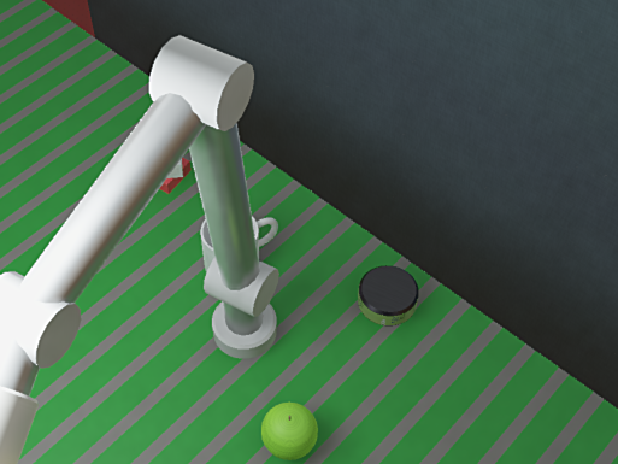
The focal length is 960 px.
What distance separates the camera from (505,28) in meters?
1.46

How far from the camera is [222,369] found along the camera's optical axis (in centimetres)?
131.4

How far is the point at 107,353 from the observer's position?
4.345 ft

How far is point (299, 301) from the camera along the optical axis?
1.38 m

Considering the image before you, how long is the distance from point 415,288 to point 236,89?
0.56 m

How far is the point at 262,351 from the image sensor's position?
1320 millimetres

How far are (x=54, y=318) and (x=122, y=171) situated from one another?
0.493 ft

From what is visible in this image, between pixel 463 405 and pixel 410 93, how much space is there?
63.8 cm

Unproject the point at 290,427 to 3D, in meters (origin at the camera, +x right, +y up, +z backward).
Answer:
(-0.023, -0.244, -1.195)

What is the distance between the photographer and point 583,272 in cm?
168.7

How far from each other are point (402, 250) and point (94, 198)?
1.24m

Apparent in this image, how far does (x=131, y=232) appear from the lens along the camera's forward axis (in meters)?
1.45

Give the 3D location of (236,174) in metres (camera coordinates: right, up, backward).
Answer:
(-0.076, 0.061, -1.003)

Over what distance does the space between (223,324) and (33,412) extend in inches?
17.98

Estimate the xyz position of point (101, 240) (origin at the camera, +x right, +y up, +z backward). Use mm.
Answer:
(-193, -8, -888)

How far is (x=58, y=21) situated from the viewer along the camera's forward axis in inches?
67.93

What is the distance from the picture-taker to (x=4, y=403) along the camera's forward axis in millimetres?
855
